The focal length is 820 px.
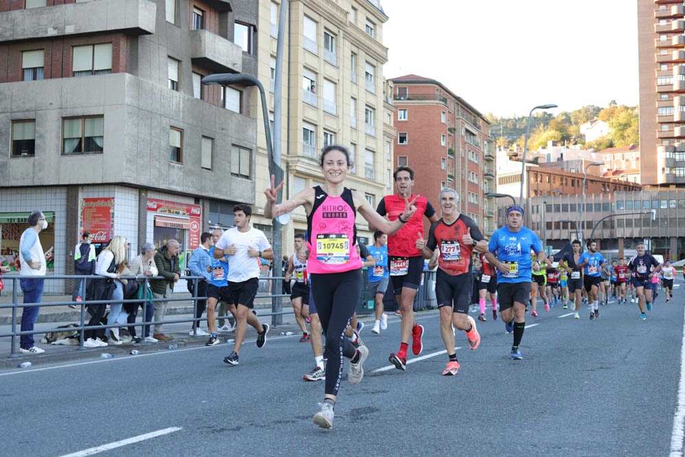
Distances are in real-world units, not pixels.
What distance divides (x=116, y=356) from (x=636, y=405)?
775 centimetres

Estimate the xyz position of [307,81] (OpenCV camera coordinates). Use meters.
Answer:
(-1.88, -7.86, 43.84)

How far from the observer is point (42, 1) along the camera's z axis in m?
30.8

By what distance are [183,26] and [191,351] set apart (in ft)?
76.4

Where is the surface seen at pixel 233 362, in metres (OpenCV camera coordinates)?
(-1.32, 1.62, 9.95)

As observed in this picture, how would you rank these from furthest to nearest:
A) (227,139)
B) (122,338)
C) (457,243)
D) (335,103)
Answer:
(335,103) > (227,139) > (122,338) > (457,243)

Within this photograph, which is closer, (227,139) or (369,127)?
(227,139)

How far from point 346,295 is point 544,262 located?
5939 millimetres

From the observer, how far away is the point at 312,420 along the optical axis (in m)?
6.19

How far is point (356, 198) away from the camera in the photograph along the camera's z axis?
6.36 meters

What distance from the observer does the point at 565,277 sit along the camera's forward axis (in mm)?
33094

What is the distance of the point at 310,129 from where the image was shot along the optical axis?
144ft

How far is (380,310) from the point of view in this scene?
15984 millimetres

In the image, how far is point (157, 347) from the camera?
13172mm

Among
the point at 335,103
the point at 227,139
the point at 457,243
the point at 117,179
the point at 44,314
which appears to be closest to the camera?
the point at 457,243

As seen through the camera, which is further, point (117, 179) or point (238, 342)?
point (117, 179)

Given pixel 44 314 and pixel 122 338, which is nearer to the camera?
pixel 122 338

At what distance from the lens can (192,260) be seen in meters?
15.1

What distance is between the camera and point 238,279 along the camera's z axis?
10.2m

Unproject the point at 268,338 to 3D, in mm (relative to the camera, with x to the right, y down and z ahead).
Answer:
(-1340, 2007, 14945)

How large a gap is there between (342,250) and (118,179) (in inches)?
952

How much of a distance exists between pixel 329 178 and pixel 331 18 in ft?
137

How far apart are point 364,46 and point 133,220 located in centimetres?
2521
